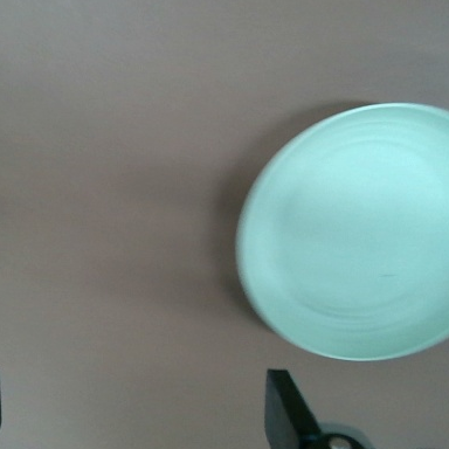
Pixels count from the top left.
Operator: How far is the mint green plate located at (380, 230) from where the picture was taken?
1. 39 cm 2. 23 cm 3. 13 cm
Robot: 1
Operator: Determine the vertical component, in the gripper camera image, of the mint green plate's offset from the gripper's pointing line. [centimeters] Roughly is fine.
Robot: up by 2 cm
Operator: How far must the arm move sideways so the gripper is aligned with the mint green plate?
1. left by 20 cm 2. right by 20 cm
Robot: 2
